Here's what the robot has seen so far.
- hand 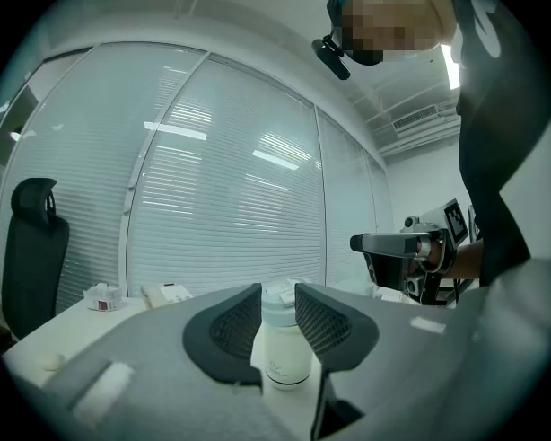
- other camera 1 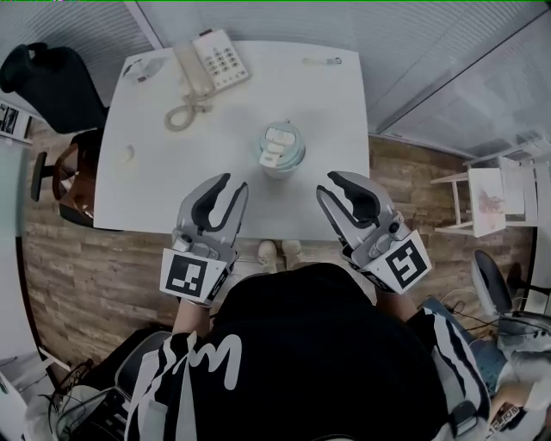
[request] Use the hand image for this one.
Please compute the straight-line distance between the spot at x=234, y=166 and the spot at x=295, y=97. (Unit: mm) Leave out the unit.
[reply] 1037
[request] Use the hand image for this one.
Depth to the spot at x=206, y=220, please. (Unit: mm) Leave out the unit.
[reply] 561
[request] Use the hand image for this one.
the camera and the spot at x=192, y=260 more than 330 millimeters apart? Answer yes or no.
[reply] Yes
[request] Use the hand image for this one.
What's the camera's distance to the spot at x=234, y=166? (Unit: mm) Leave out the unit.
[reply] 654
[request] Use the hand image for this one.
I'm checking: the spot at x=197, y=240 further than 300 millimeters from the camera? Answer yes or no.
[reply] Yes
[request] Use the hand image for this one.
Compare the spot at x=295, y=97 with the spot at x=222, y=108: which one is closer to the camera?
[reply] spot at x=222, y=108
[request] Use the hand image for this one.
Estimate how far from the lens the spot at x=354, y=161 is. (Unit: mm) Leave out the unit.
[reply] 1421
